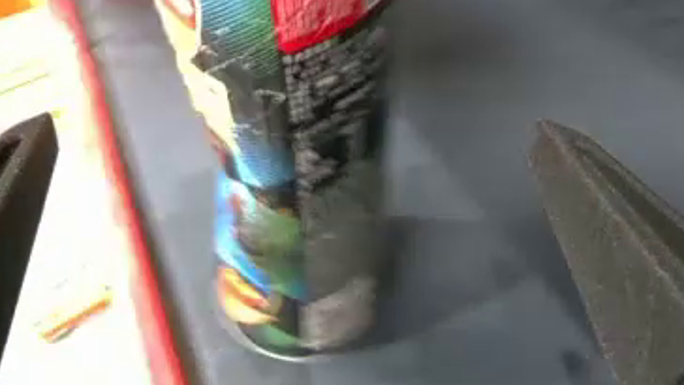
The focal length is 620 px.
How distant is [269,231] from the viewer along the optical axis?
17.9cm

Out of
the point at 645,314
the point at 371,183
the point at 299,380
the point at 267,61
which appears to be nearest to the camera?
the point at 645,314

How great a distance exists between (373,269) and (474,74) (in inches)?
7.03

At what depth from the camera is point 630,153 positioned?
0.313 meters

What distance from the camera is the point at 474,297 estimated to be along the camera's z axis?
0.864ft

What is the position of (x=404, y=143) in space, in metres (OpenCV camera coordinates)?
(0.031, -0.025, 0.317)

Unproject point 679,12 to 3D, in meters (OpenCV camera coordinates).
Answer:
(0.171, -0.093, 0.334)

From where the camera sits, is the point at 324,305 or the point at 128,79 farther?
the point at 128,79

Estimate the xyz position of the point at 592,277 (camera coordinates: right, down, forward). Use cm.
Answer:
(4.1, 1.4, 10.8)

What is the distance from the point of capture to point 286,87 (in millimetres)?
142

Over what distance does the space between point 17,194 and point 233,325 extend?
0.164 meters

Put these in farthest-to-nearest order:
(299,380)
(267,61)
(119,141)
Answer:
1. (119,141)
2. (299,380)
3. (267,61)

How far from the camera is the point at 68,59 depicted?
37.0cm

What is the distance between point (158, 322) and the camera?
24.8 cm

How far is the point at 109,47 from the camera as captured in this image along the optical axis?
1.218ft

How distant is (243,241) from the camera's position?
188 mm

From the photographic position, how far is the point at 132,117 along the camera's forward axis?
0.329 meters

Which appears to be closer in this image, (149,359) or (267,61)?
(267,61)

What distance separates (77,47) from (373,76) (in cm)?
28.9

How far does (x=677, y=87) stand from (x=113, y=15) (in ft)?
1.108

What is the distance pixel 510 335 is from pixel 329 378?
0.072m

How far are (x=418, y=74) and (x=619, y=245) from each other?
0.865 ft
